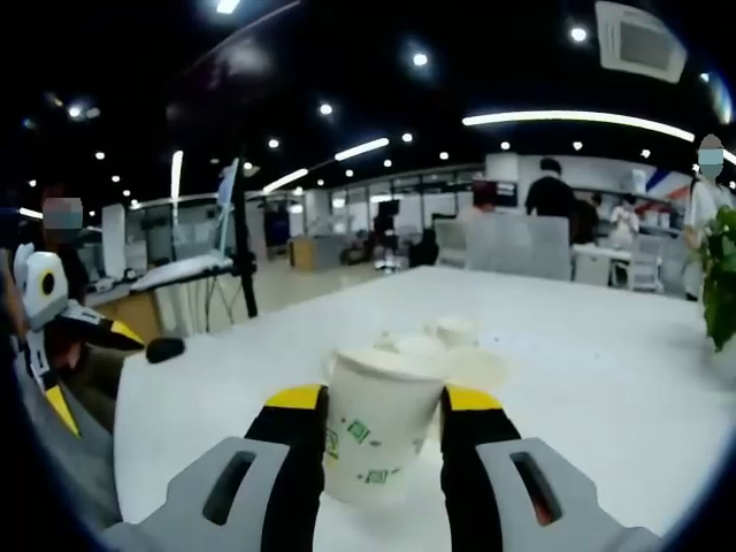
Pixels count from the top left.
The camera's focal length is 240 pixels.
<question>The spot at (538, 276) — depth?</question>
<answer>843mm</answer>
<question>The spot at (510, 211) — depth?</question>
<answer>2636mm</answer>
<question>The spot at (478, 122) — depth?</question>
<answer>2832mm</answer>
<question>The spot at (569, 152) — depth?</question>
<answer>3187mm</answer>
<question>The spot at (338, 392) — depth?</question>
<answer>96mm</answer>
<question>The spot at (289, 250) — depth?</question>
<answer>5545mm</answer>
